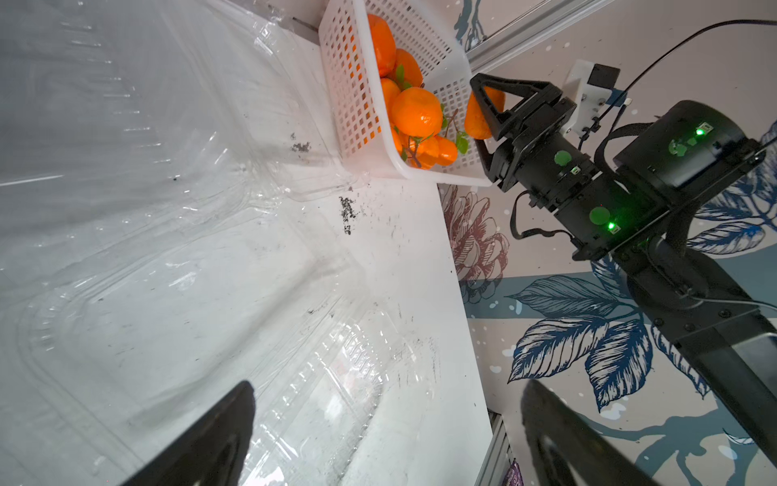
**Question:** how much the gripper must go left-right, up-down and front-back for touching the orange near (384, 43) (metres)? Digits only. Positive means right and down and forward.
**Answer:** (-0.003, -0.140, +0.368)

**Question:** How far do I shift left or right to line up with the white perforated basket near (368, 150) (metres)? Digits only. Positive means right.
**Answer:** -0.021

**Question:** Vertical offset of the white perforated basket near (368, 150) w.r.t. gripper axis, tool frame. (Unit: metres) Digits only. Count down as positive.
**Answer:** -0.029

**Question:** How deep is the white perforated basket near (368, 150) relative to the fingertips, in the gripper's pointing direction (metres)? Digits only.
**Answer:** 0.261

